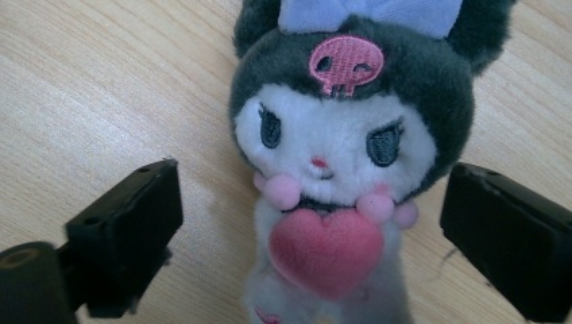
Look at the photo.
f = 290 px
Q1. Is the pink heart narrow enough to fit in the gripper, which opens to 0.52 in? Write 1 for yes and 0 for no.
A1. 0

Q2. Down or up in the picture: which way must the small plush toy go to end up at the pink heart?
A2. down

